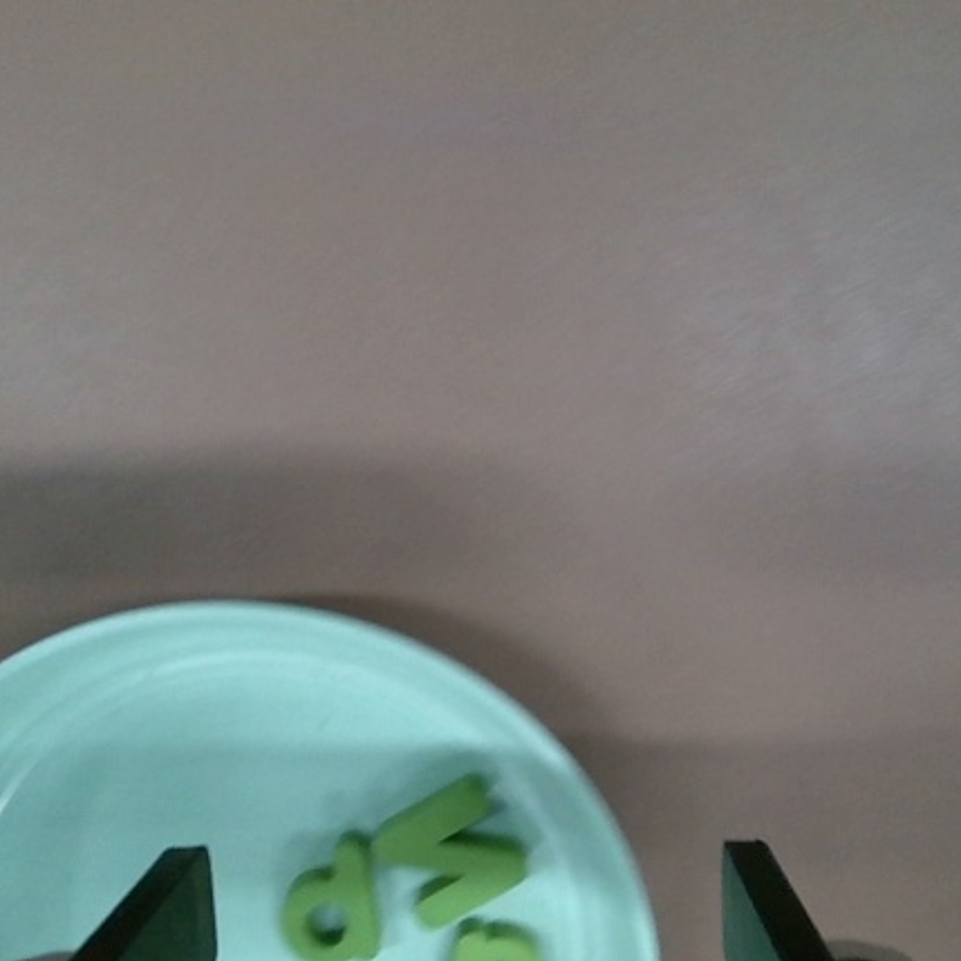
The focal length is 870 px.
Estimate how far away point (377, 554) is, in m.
0.22
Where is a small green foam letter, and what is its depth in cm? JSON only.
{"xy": [330, 908], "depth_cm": 22.1}
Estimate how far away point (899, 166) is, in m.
0.21
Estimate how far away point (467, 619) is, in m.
0.22
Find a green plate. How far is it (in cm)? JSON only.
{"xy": [260, 733], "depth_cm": 21.6}
